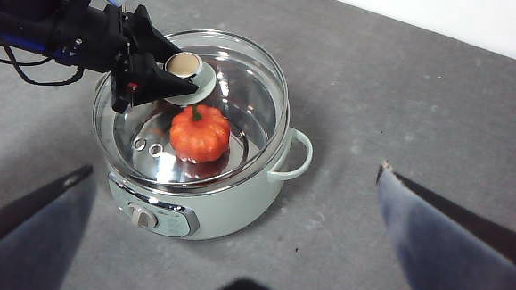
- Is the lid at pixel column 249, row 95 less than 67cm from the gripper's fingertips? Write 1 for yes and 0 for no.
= 1
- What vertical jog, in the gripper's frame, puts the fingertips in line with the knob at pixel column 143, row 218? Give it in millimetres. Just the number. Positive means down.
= 223
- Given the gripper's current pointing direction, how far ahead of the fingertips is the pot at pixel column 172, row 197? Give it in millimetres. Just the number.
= 249
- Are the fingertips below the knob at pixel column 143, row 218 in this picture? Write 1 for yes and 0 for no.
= 0
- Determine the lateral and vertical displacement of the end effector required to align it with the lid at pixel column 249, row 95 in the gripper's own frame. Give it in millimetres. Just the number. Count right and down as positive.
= 18, 130
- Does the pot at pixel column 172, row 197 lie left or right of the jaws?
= left
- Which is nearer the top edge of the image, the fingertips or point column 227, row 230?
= the fingertips
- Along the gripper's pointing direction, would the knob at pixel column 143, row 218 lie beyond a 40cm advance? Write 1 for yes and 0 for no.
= 0
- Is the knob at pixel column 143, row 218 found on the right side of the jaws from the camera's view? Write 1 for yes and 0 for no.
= 0
